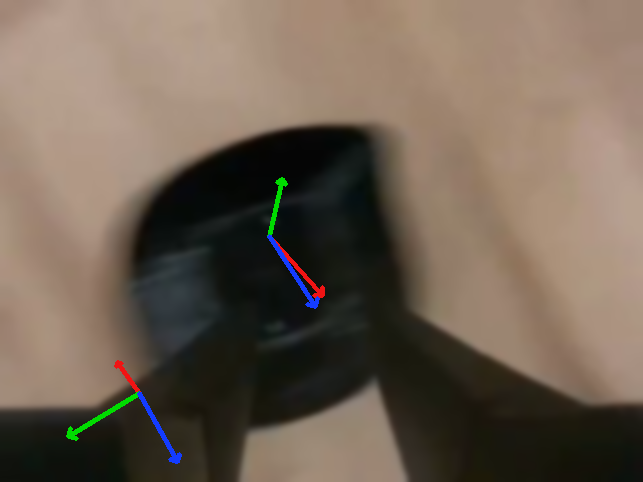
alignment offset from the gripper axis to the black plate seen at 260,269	0.015 meters left, 0.003 meters up.
